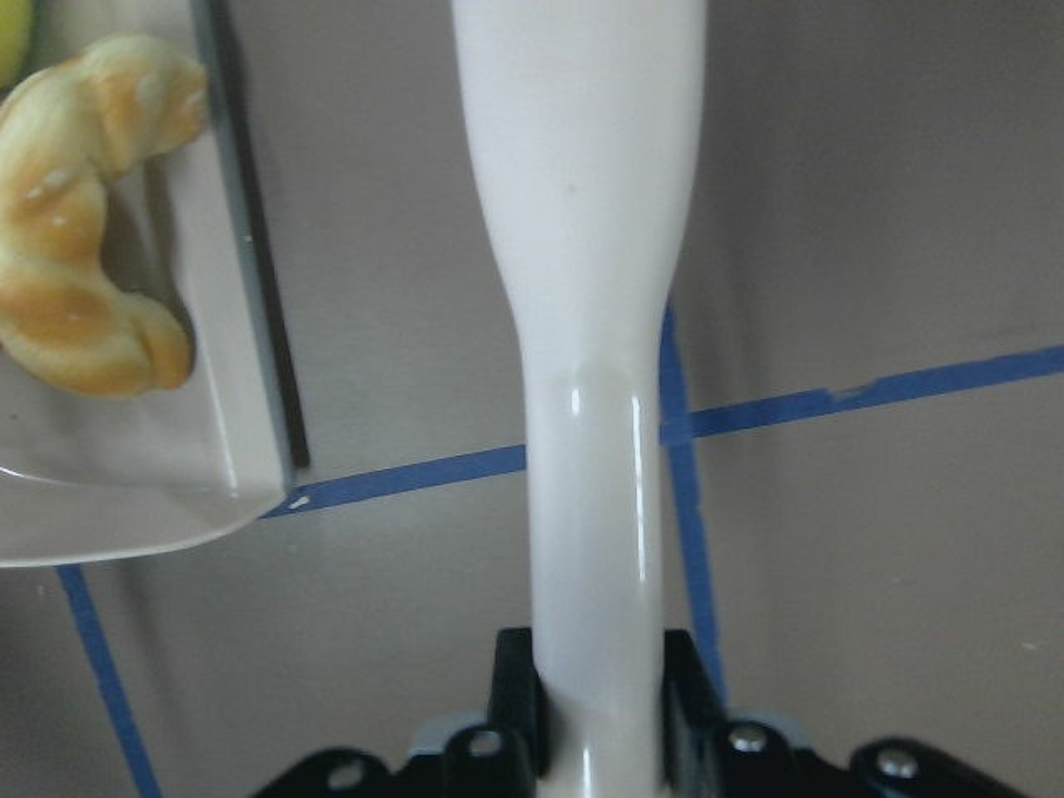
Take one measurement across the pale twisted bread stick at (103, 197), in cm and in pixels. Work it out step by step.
Physical span: about 10.6 cm
Endpoints: (103, 40), (103, 396)
Span in the image = 396 - 40 = 356 px
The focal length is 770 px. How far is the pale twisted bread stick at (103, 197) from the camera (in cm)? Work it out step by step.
Distance = focal length * physical span / span in the image = 770 * 10.6 / 356 = 22.9 cm
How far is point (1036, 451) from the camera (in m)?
0.276
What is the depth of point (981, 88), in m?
0.245
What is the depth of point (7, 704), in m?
0.315
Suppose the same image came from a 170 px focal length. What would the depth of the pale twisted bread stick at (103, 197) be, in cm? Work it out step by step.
Distance = focal length * physical span / span in the image = 170 * 10.6 / 356 = 5.1 cm
